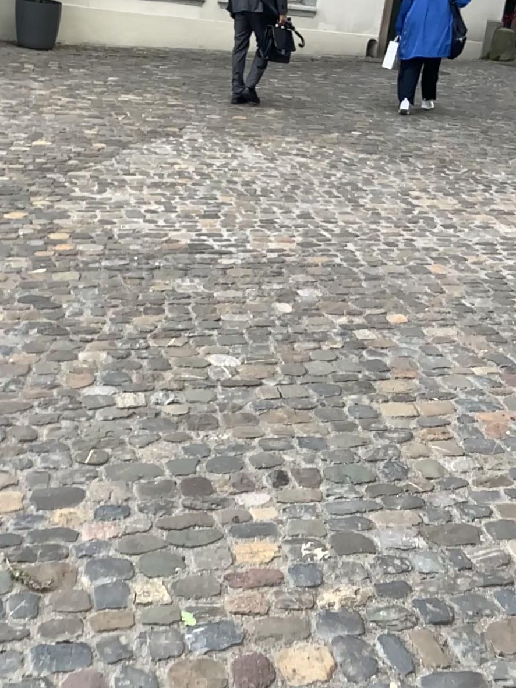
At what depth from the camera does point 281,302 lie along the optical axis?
3.73m

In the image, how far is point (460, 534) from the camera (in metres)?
2.34

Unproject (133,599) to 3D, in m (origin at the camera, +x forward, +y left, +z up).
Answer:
(2.02, 0.26, -0.54)

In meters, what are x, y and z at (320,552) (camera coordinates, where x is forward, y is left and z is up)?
(2.23, -0.15, -0.48)

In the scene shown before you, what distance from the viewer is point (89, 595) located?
6.62 ft

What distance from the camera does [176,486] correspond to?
244cm

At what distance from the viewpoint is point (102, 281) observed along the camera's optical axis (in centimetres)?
379

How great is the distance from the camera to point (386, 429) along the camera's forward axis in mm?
2825

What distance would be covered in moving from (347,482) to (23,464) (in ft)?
2.81

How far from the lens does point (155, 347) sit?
3241 millimetres

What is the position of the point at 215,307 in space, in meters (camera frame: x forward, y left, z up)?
(3.62, 0.16, 0.14)

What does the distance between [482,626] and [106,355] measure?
5.20ft

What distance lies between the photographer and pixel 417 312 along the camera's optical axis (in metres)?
3.77

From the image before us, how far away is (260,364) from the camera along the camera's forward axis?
125 inches
